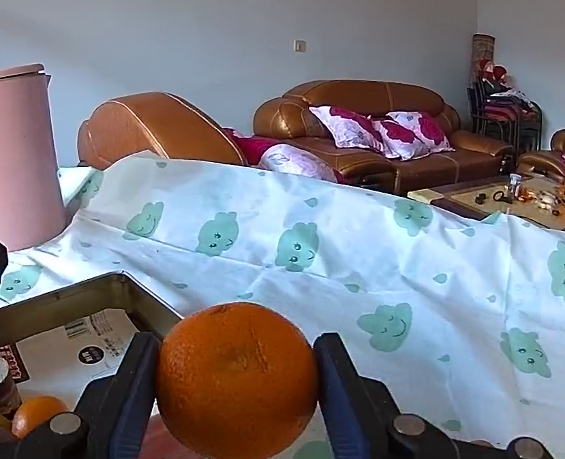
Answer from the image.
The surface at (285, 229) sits 17.4 in from the camera.
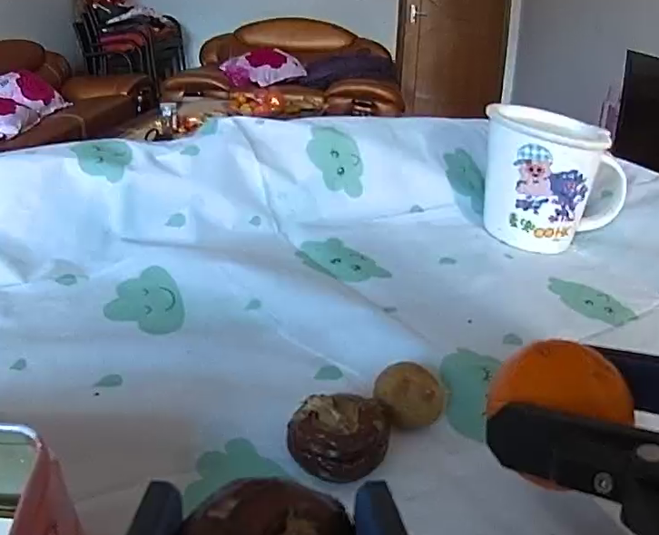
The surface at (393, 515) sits 3.9 in from the camera.
